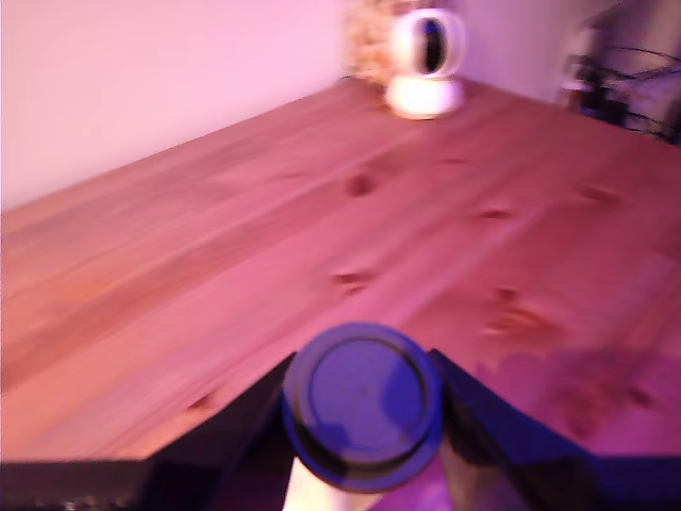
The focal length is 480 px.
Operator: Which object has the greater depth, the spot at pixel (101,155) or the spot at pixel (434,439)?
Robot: spot at pixel (101,155)
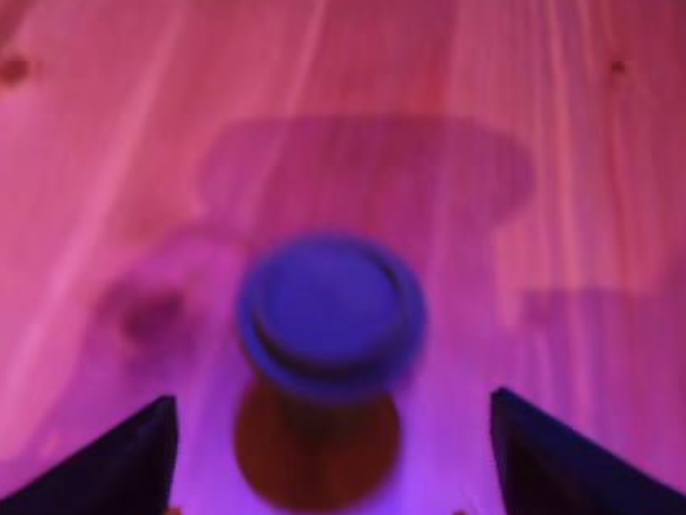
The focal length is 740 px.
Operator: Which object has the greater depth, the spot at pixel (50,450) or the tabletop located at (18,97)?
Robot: tabletop located at (18,97)
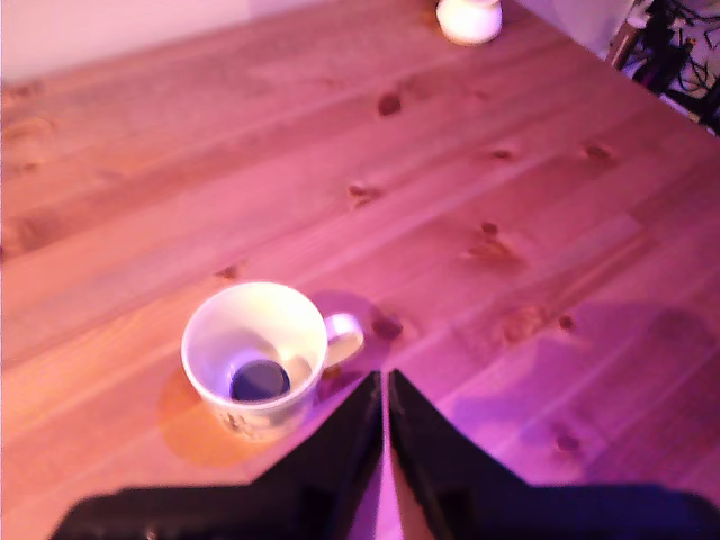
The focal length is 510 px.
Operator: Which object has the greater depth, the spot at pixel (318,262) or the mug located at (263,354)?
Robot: spot at pixel (318,262)
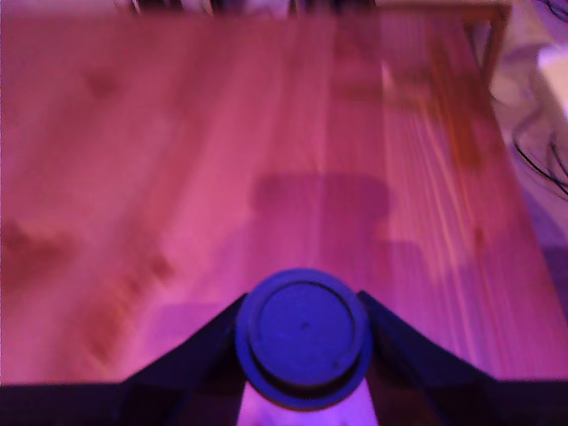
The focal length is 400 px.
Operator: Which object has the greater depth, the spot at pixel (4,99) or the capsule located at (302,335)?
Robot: spot at pixel (4,99)
